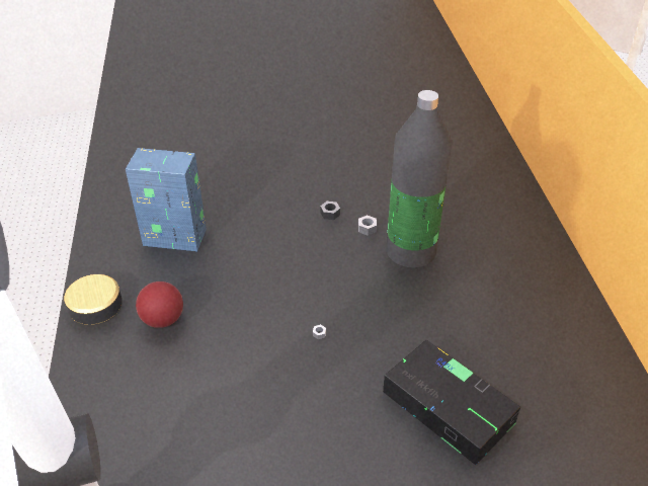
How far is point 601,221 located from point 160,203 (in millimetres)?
724

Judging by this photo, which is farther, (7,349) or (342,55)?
(342,55)

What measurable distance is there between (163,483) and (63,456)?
0.247 metres

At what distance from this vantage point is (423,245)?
1211mm

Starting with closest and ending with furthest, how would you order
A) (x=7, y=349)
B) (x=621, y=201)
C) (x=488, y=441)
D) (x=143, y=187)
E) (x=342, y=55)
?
(x=7, y=349) < (x=488, y=441) < (x=621, y=201) < (x=143, y=187) < (x=342, y=55)

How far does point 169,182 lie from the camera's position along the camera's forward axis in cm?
117.4

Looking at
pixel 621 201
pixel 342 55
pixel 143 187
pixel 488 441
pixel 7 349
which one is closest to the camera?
pixel 7 349

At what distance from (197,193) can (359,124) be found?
1.555 feet

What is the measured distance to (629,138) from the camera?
42.11 inches

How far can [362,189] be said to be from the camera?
4.597 feet

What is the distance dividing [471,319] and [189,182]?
506 mm

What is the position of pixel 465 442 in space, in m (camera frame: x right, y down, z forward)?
(0.186, 0.264, 0.958)

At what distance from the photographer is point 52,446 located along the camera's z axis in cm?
70.2

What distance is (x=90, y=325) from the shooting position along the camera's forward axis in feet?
3.763

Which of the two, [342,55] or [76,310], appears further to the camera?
[342,55]

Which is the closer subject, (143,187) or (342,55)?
(143,187)

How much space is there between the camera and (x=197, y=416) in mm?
1023

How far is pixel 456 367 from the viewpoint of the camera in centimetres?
103.5

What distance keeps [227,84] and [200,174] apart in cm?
34.7

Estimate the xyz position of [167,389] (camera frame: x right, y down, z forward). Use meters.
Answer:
(-0.228, 0.213, 1.057)

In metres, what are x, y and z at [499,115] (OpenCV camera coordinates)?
(0.386, -0.279, 1.593)

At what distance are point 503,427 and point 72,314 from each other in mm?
671

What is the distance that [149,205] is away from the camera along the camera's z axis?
47.80 inches
